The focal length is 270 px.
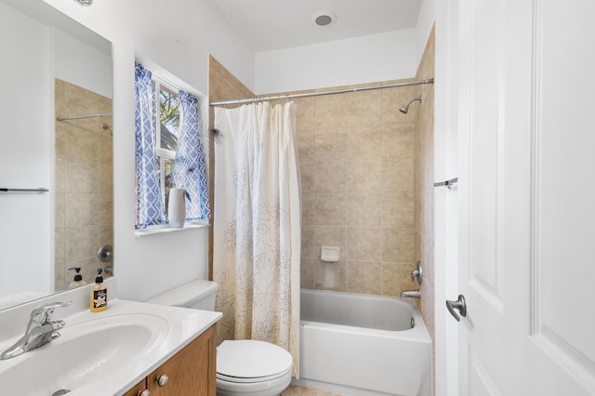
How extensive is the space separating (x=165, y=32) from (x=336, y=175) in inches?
63.2

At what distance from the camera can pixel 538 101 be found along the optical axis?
0.50m

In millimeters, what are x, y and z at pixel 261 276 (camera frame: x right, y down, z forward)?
(-234, 513, 1784)

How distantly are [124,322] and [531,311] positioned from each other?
1217 millimetres

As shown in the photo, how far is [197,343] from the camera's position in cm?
96

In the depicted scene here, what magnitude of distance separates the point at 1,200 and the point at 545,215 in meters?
1.43

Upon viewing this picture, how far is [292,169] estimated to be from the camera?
5.83 ft

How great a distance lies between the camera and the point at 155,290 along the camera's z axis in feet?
4.84

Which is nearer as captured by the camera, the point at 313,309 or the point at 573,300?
the point at 573,300

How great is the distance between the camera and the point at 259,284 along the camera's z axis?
178 cm

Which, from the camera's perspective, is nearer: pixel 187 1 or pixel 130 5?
pixel 130 5

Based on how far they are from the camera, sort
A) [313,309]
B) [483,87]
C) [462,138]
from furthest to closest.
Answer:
[313,309], [462,138], [483,87]

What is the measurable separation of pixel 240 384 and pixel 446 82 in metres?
1.74

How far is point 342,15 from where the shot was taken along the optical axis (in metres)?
2.10

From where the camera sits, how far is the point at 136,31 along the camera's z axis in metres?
1.35

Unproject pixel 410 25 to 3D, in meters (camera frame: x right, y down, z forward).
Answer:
(0.92, -1.41, 2.22)

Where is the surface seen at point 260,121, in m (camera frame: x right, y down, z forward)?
(-0.24, -0.51, 1.82)

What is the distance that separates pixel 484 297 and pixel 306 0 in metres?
2.10

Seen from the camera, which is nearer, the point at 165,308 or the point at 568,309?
the point at 568,309

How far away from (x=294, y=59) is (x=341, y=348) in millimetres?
2431

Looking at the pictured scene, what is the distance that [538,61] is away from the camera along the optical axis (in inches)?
19.8

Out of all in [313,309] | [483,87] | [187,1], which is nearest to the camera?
[483,87]

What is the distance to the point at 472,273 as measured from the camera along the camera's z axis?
83 centimetres
